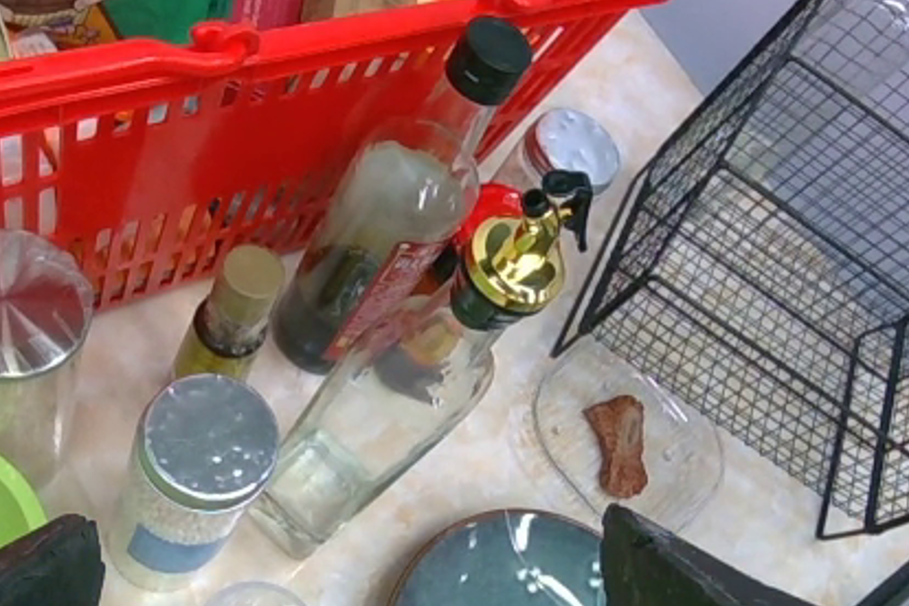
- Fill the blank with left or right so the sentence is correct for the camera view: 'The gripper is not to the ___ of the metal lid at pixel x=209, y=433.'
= left
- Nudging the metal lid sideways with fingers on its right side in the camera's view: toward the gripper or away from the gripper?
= away from the gripper
